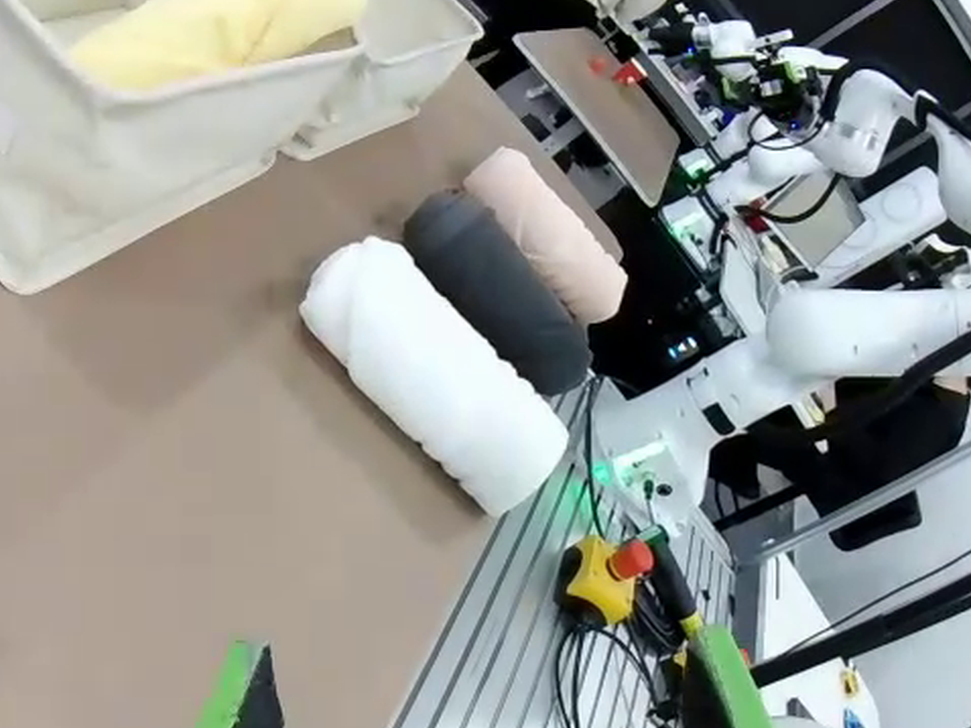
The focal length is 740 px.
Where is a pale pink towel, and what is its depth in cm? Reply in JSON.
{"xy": [543, 230], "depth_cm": 75.4}
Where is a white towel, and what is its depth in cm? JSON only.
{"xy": [433, 371], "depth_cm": 47.8}
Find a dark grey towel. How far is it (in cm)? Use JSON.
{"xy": [496, 287], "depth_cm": 60.9}
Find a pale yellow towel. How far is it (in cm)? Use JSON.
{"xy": [218, 19], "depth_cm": 38.9}
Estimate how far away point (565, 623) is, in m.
0.804
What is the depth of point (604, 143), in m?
1.727
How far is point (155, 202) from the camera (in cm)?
40.0
